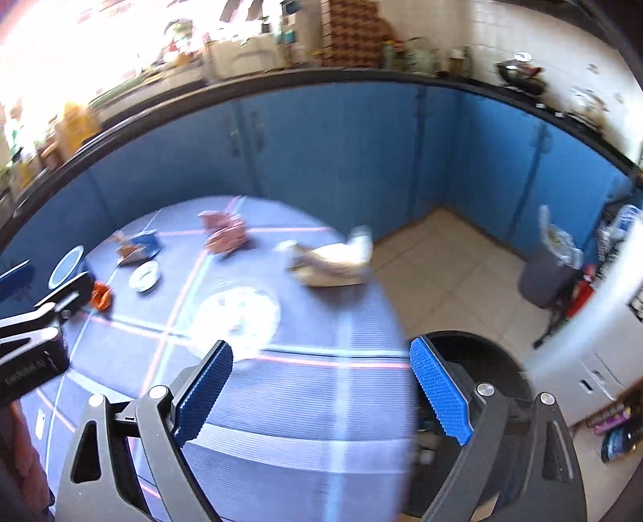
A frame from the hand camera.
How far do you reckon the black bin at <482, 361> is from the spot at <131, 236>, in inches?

22.4

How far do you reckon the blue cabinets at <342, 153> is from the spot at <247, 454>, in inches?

30.4

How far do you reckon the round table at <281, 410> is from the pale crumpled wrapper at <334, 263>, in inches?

4.9

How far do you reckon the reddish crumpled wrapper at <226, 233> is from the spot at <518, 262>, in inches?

54.7

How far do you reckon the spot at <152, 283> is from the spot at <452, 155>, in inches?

55.3

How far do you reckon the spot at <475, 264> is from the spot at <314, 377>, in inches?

45.3

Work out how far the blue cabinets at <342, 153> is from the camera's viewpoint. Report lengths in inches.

27.9

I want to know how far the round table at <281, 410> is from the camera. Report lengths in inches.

6.2

